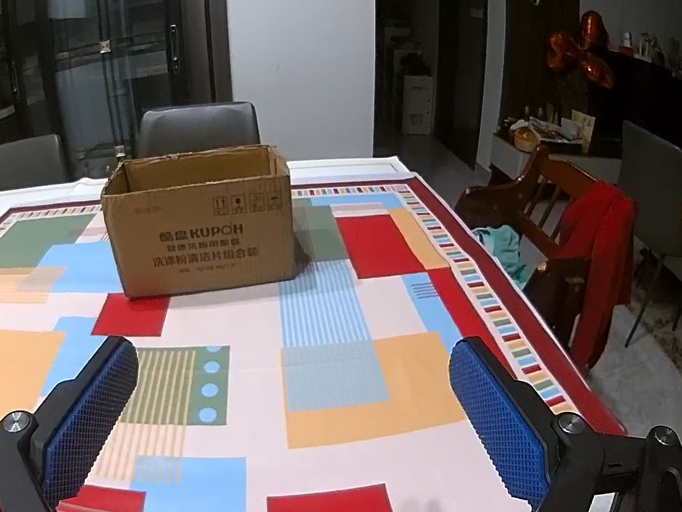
1. Drag the cardboard box at (193, 222) horizontally toward the nearest side edge of the frame. Which of its sides is at the back, left or right? Return JSON.
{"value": "right"}
2. If you stood in front of the camera looking at it, would the cardboard box at (193, 222) be on your right? Return JSON.
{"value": "yes"}
